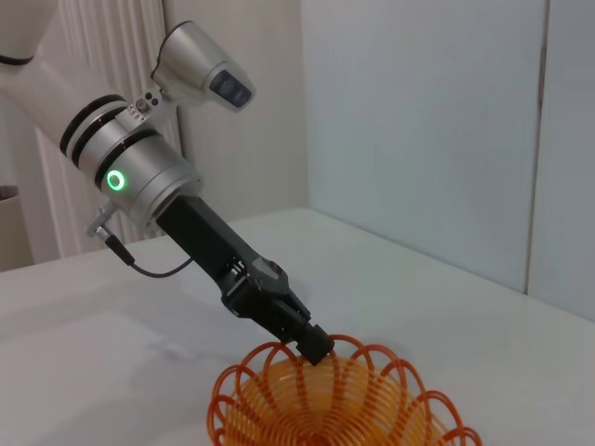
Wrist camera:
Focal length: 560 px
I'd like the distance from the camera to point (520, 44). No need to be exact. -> approx. 20 inches
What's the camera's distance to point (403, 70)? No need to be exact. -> approx. 25 inches
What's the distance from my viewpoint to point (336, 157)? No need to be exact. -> approx. 32 inches
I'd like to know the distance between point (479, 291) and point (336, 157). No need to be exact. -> approx. 12 inches
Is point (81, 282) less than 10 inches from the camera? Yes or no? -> no
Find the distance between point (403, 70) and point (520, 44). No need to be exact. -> approx. 6 inches
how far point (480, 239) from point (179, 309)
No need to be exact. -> approx. 13 inches
